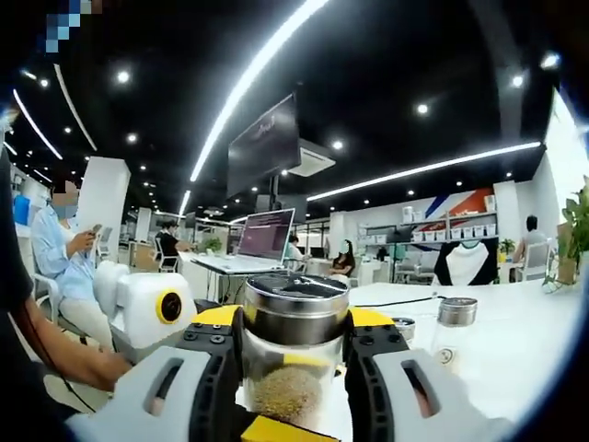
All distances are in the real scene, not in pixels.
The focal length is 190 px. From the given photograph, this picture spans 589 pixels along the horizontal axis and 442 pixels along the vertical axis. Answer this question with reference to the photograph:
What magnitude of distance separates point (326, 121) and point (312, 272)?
9.410ft

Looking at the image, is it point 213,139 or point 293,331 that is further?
point 213,139

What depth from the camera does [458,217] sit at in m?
3.407

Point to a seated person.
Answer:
[64, 249]

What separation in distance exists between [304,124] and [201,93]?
1.648 metres

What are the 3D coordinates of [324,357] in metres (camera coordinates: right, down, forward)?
(0.015, 0.067, 0.078)

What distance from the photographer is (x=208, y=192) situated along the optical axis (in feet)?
17.684

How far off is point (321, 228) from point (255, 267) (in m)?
5.293

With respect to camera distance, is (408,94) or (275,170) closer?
(275,170)

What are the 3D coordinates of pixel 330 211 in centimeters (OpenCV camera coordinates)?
(117.5, -29.5, 596.6)

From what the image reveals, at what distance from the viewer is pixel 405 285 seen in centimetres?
92.2

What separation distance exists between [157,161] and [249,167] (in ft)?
13.802

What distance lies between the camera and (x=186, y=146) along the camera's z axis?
322.6cm

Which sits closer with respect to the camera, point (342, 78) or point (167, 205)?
point (342, 78)

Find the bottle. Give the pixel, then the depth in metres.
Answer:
(293,308), 0.076 metres

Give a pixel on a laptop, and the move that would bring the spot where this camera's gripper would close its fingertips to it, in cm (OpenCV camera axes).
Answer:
(262, 234), offset (-14.6, 0.5, 73.2)

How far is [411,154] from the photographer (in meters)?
3.156

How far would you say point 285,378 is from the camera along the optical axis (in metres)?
0.071

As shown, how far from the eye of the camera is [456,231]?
3332 millimetres

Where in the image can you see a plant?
[575, 221]

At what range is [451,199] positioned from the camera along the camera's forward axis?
3804mm
